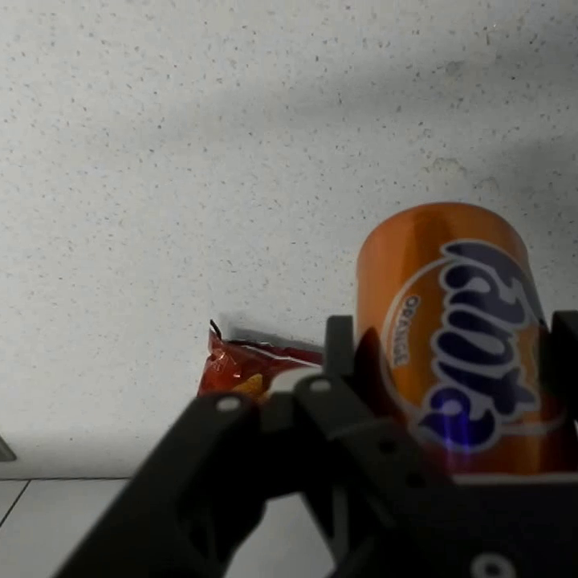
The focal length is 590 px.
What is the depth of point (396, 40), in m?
0.332
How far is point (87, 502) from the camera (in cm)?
64.7
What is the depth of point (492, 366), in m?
0.127
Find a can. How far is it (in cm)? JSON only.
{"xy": [449, 322], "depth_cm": 13.4}
